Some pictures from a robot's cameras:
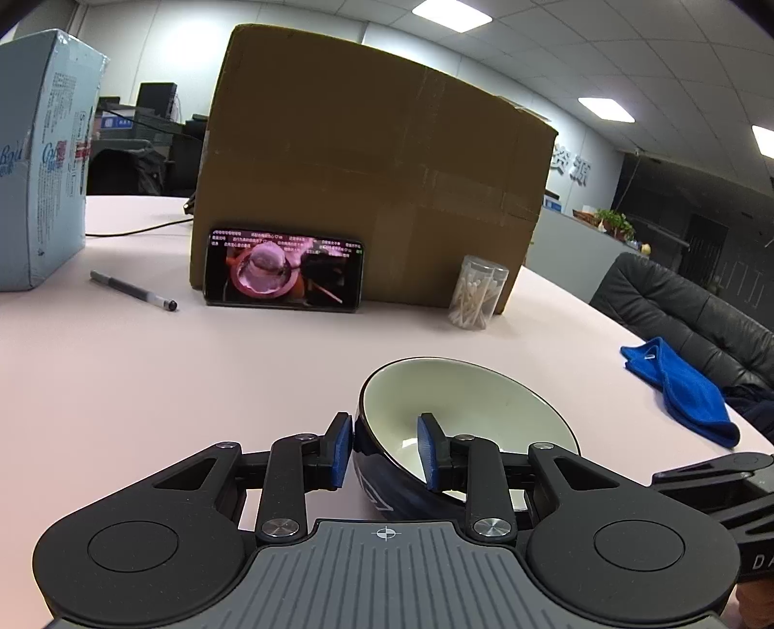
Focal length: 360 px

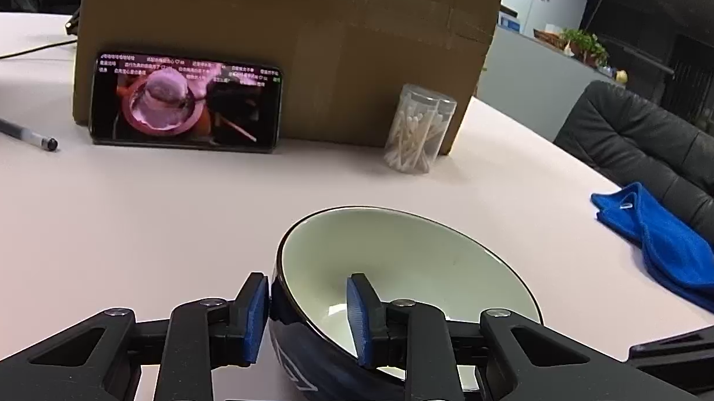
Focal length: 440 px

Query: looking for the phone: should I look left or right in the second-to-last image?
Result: left
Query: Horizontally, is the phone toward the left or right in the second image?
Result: left
